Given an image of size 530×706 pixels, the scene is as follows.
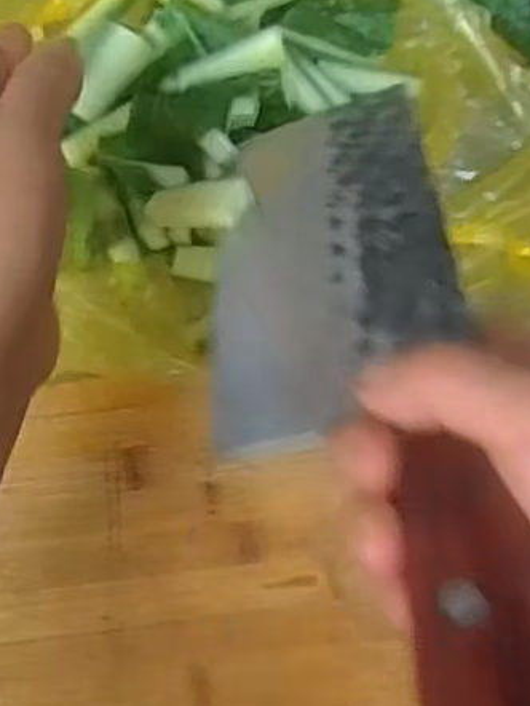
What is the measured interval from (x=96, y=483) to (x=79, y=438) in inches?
0.91

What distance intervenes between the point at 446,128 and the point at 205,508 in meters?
0.228

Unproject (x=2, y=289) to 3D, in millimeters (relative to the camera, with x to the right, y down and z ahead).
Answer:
(-79, -19, 273)

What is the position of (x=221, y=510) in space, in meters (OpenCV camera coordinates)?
(-0.020, 0.072, 0.417)

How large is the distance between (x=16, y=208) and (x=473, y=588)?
172 millimetres

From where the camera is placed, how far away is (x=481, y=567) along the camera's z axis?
0.675 feet

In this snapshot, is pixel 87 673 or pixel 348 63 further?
pixel 348 63

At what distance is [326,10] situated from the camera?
51.5cm

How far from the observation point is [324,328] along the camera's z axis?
0.307 m

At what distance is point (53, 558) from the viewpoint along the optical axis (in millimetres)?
399

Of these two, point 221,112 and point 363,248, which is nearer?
point 363,248

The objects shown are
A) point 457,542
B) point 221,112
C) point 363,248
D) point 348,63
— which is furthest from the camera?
point 348,63

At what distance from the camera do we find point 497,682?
18.8 centimetres

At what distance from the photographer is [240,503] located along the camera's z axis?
41.8 cm

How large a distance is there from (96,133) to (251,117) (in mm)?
79

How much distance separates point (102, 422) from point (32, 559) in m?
0.071

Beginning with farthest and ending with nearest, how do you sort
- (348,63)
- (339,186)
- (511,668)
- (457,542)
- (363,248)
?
(348,63)
(339,186)
(363,248)
(457,542)
(511,668)

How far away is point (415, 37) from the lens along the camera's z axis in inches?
20.19

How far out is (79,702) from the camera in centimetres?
38.2

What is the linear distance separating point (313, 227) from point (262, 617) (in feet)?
0.565

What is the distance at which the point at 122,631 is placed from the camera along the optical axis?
393mm

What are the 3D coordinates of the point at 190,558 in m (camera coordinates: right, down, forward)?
(-0.034, 0.092, 0.408)

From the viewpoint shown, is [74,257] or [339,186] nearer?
[339,186]
